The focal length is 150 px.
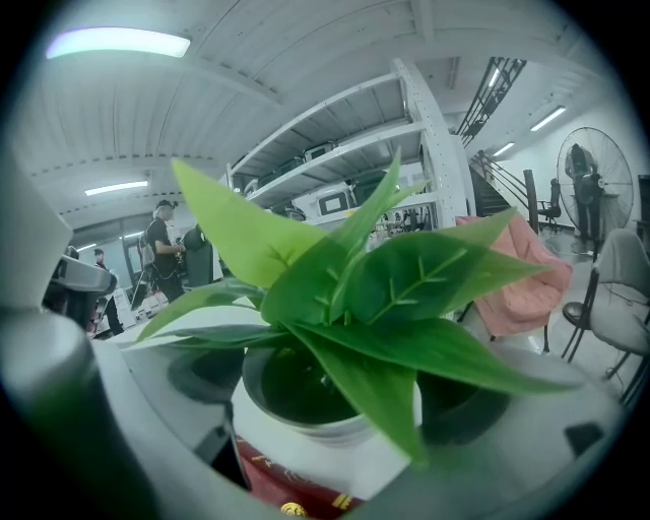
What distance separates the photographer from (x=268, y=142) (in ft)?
3.765

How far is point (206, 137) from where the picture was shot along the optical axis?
67.66 inches

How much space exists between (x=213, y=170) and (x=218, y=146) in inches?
26.25

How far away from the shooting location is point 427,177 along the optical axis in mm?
1079

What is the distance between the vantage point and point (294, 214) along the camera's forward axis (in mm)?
1482

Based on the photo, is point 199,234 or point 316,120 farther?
point 316,120

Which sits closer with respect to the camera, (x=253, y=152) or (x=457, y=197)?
(x=457, y=197)

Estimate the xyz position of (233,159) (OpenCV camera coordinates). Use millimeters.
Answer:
(-1796, -1925, 2465)

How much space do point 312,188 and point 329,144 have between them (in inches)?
26.14

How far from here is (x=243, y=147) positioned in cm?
224.1

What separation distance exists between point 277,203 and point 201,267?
142.1 cm

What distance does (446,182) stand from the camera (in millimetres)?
630

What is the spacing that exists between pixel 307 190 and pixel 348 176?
526 millimetres

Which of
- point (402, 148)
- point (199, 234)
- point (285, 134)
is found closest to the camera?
point (199, 234)

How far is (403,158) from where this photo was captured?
43.78 inches

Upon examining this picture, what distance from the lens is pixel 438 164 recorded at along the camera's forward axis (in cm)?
62.6

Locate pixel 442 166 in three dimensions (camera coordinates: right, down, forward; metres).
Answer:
(0.626, -0.481, 0.615)

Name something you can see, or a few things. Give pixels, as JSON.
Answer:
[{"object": "red book", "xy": [295, 489]}, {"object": "leaves", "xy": [346, 296]}, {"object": "white pot", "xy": [325, 448]}]
